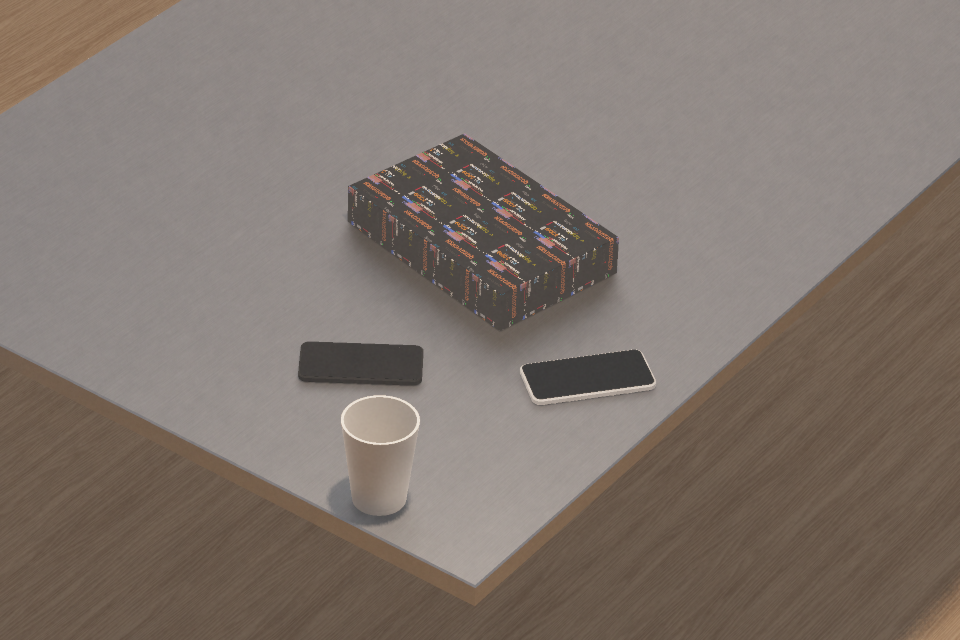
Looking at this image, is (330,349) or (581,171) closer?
(330,349)

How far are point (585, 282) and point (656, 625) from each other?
0.91 metres

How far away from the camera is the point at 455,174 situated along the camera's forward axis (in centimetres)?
416.7

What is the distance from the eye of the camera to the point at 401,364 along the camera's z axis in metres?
3.93

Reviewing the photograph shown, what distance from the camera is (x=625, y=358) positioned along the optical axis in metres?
3.96

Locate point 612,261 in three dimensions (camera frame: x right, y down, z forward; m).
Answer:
(0.160, -0.071, 4.086)

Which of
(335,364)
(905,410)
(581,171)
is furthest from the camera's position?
(905,410)

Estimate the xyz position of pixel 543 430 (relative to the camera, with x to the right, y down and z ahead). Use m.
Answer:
(0.072, 0.126, 3.856)

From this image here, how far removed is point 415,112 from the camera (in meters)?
4.37

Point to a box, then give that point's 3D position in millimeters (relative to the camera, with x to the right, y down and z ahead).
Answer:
(483,231), at (4, -107, 4072)

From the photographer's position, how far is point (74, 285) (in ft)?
13.29

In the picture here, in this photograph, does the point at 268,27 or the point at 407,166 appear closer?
the point at 407,166

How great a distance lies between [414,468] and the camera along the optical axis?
3795mm

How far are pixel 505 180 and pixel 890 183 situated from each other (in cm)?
50.2

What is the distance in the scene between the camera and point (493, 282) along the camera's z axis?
13.088ft

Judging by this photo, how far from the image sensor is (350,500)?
374.7 cm

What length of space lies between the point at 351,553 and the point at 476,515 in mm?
1229

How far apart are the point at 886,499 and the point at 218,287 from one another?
4.631 feet
